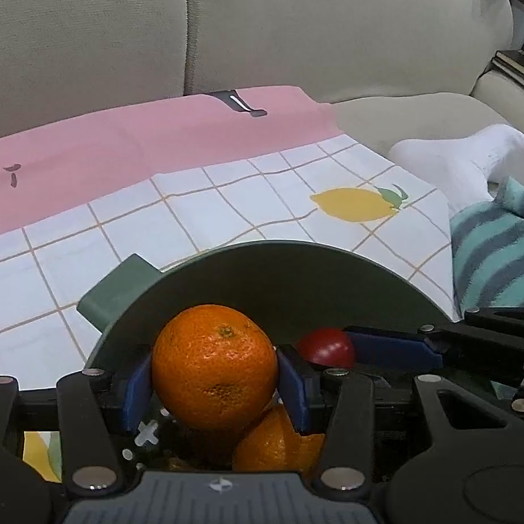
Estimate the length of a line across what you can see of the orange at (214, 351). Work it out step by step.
True span: about 4.2 cm
Opposite edges: (214, 305), (214, 429)
Span in pixels = 429 - 305 = 124 px
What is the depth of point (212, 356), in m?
0.126
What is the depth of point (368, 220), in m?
0.318
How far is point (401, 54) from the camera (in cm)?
56.5
